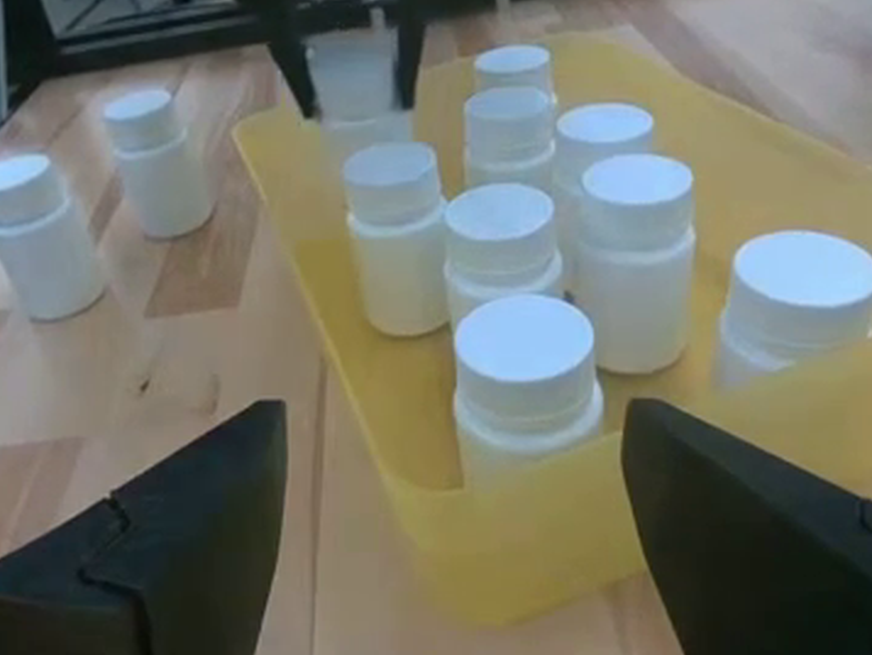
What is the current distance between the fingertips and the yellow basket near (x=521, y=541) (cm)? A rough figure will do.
It measures 10 cm.
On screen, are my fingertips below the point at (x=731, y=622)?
No.
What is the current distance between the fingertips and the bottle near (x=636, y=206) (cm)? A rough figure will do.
It measures 16 cm.
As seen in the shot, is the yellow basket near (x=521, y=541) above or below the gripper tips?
In the shot, the yellow basket near (x=521, y=541) is below the gripper tips.
